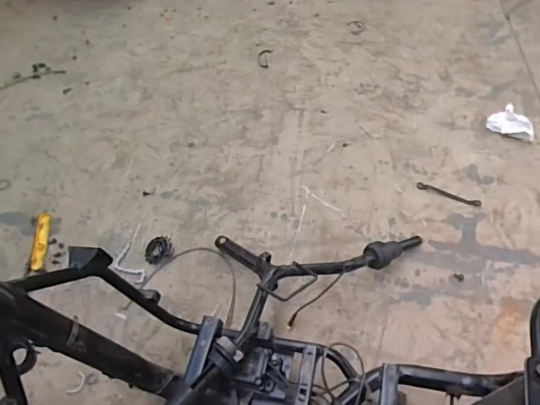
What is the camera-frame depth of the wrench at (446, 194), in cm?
97.6
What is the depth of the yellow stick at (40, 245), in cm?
90.2
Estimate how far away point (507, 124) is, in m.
1.030
